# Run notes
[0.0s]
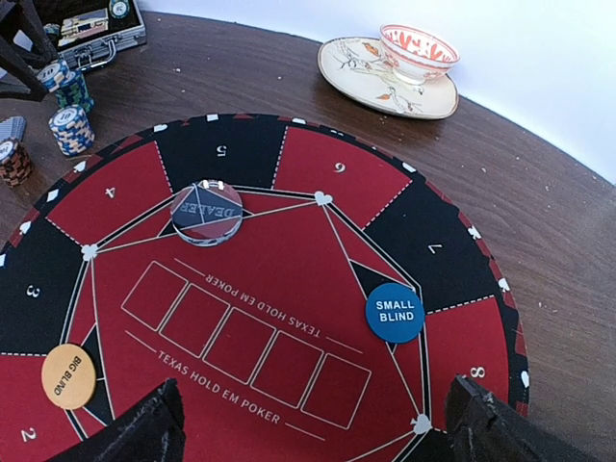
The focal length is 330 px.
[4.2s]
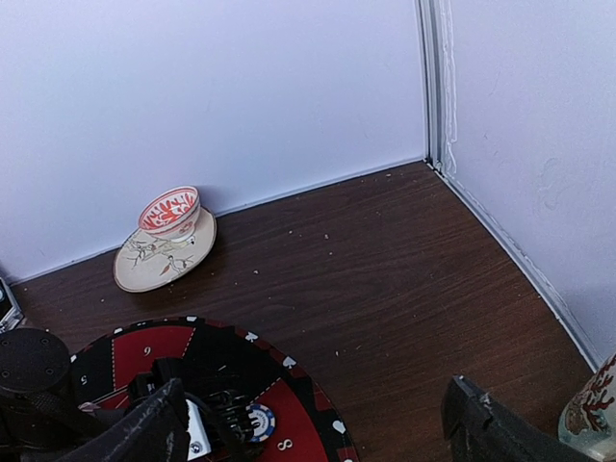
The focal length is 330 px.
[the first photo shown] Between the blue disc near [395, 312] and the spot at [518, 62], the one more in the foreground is the blue disc near [395, 312].
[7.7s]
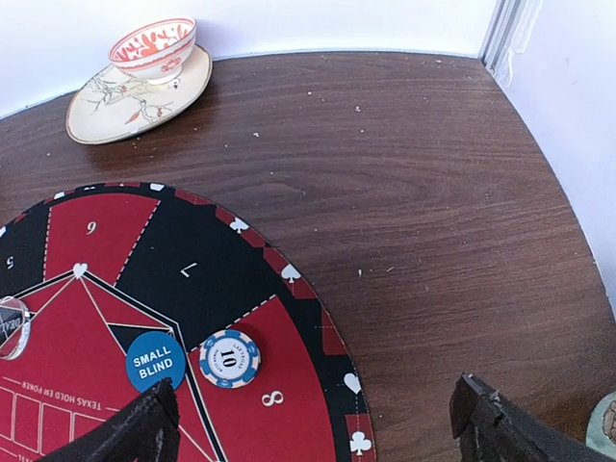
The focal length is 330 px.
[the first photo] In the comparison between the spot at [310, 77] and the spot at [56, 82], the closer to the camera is the spot at [56, 82].
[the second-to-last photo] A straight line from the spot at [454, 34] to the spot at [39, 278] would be 94.5 cm long.
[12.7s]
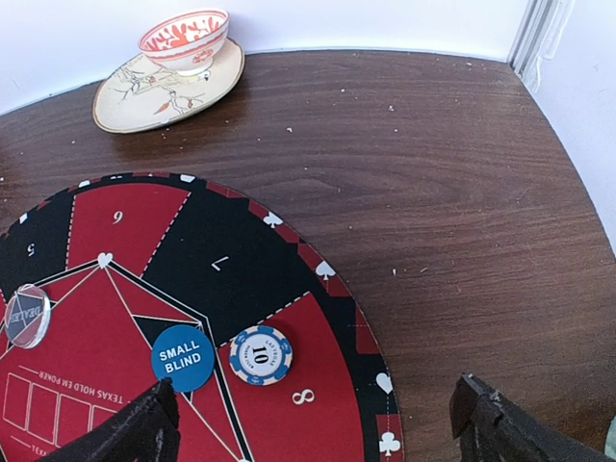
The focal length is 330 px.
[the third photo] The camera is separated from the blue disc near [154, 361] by 20.0 cm.
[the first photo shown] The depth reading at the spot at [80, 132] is 26.7 cm.
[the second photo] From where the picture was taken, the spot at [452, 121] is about 52.6 cm away.
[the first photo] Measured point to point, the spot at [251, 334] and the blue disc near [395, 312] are 10.8 cm apart.
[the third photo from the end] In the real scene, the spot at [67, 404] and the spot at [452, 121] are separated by 62.7 cm, point to point.
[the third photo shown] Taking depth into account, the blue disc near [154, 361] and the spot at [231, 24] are 40.6 cm apart.
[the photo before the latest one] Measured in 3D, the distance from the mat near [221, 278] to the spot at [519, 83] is 49.5 cm.
